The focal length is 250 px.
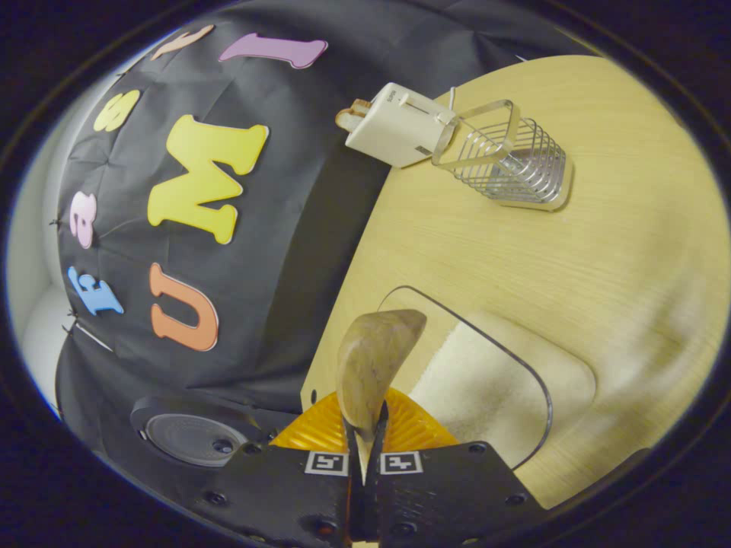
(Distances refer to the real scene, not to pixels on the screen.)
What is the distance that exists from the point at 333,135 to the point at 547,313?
64.7 centimetres

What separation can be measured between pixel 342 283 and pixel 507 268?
56.8 cm

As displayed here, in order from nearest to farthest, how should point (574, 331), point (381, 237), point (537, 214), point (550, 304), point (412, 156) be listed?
point (574, 331) < point (550, 304) < point (537, 214) < point (412, 156) < point (381, 237)

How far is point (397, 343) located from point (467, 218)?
30.3cm

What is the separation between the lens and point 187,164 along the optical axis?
48.6cm

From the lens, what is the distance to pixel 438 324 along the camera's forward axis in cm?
32.1

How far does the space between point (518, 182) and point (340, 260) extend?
57.0 centimetres

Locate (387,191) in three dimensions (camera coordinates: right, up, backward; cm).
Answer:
(5.9, 25.3, -64.0)

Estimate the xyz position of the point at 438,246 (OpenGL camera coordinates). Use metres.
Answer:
(0.113, 0.051, -0.378)

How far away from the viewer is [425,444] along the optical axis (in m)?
0.07

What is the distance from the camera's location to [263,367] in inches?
31.78

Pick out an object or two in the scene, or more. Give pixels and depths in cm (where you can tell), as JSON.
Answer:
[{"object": "clear rice dish", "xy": [486, 380]}, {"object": "counter", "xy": [609, 251]}, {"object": "toaster", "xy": [395, 125], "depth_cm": 37.4}]

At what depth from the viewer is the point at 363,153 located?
24.07 inches

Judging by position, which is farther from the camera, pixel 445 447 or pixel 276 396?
pixel 276 396

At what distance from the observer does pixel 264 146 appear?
53.3 centimetres

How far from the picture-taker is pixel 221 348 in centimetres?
73.1

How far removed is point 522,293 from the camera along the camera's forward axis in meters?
0.22

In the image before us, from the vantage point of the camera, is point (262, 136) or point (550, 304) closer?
point (550, 304)
